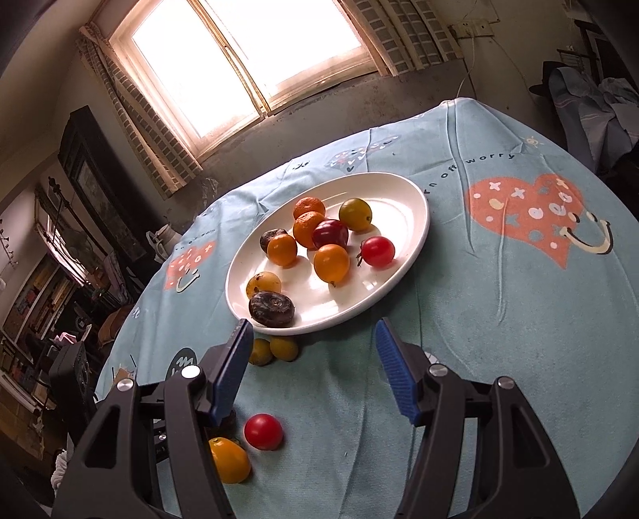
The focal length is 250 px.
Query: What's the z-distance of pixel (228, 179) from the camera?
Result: 123.8 cm
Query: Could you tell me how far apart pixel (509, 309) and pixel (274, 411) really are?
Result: 20.0 cm
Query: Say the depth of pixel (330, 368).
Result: 18.3 cm
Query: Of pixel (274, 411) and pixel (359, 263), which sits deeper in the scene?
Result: Pixel (359, 263)
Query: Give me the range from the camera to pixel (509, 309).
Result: 13.0 cm
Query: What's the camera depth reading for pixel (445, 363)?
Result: 13.7 cm
